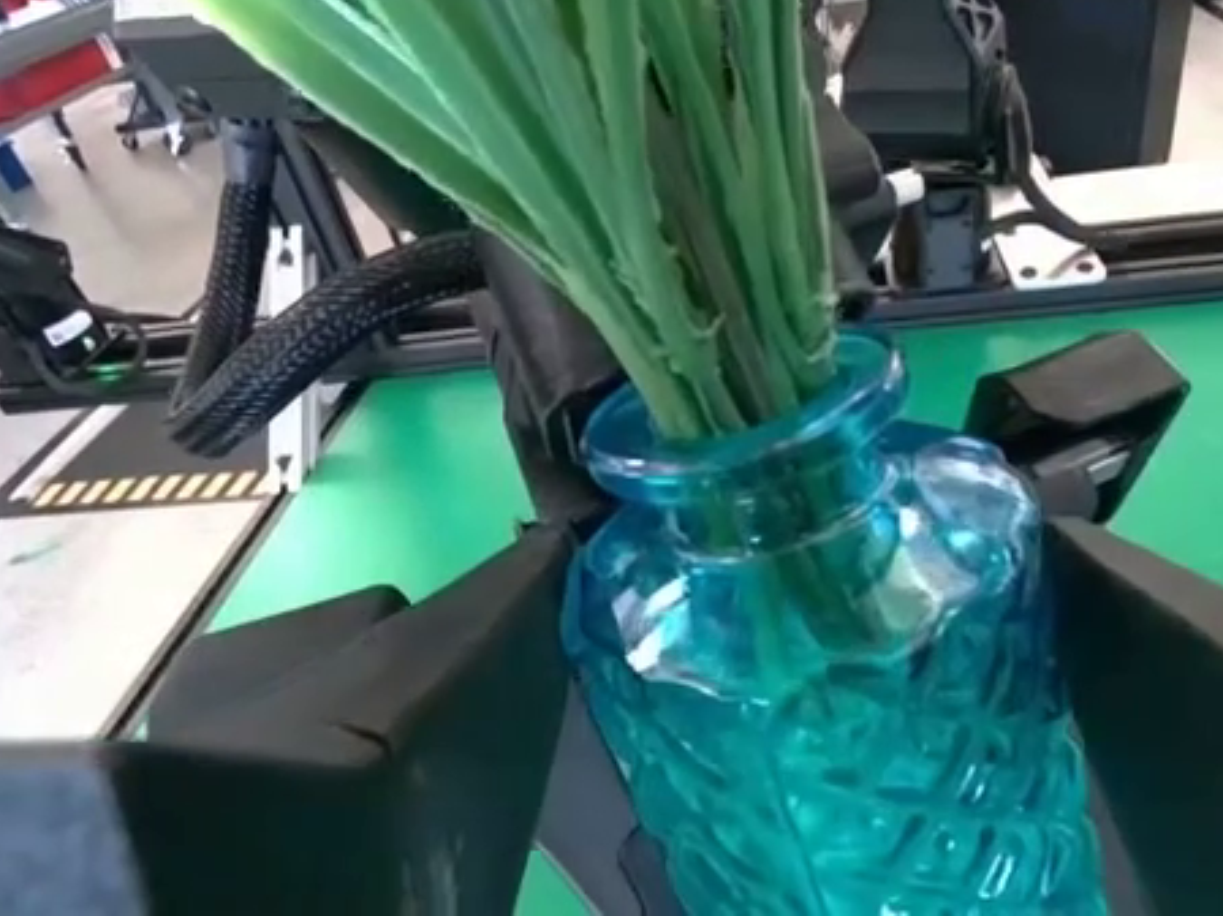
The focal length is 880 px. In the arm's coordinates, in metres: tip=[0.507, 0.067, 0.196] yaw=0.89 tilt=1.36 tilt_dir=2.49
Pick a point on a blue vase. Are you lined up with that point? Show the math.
Blue vase: at (811, 656)
Spot straight below the gripper: (800, 569)
Error right in the picture ≈ 0.000 m
Error up in the picture ≈ -0.022 m
Picture right, in the arm's axes = (cos(yaw), sin(yaw)) = (cos(0.89), sin(0.89)) = (0.629, 0.777)
Picture up, in the arm's axes = (-sin(yaw), cos(yaw)) = (-0.777, 0.629)
Move = error right × picture right + error up × picture up = 0.000 × (0.629, 0.777) + (-0.022) × (-0.777, 0.629) = (0.017, -0.014) m
Goal = tip + move = (0.507, 0.067) + (0.017, -0.014) = (0.524, 0.053) m
Distance to move = √(0.017² + (-0.014)²) = 0.022 m
Lined up (within 0.02 m)? 0.022 ≥ 0.02, so no
